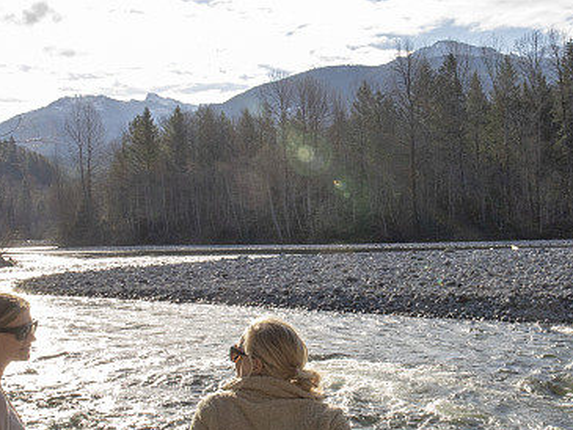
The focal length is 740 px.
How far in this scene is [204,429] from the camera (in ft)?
10.6

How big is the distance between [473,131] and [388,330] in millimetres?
46688

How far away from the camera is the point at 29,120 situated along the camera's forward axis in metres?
7.29

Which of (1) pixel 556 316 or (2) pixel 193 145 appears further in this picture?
(2) pixel 193 145

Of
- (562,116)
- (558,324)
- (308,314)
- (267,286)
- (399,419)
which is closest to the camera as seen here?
(399,419)

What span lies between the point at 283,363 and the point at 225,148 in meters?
73.1

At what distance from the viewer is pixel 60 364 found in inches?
502

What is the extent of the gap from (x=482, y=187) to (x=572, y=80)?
38.8 ft

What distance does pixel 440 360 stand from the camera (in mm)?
11649

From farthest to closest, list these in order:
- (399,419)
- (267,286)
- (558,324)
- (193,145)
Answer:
(193,145) → (267,286) → (558,324) → (399,419)

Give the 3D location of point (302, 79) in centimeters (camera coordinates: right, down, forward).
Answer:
(177, -1366, 7578)

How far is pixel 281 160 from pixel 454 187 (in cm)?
1514

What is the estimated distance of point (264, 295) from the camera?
21314 millimetres

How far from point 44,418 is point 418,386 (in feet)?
15.3

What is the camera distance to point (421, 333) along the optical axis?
14538mm

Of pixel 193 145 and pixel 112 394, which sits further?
pixel 193 145

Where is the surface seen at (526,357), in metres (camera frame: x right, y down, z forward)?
(3.87, 2.29, 11.49)

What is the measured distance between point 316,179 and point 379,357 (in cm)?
5078

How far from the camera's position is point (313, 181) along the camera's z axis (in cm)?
6285

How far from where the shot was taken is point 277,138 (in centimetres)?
6654

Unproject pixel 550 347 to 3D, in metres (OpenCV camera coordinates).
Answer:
(4.51, 2.27, 12.16)

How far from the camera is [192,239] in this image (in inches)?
2803

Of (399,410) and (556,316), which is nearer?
(399,410)
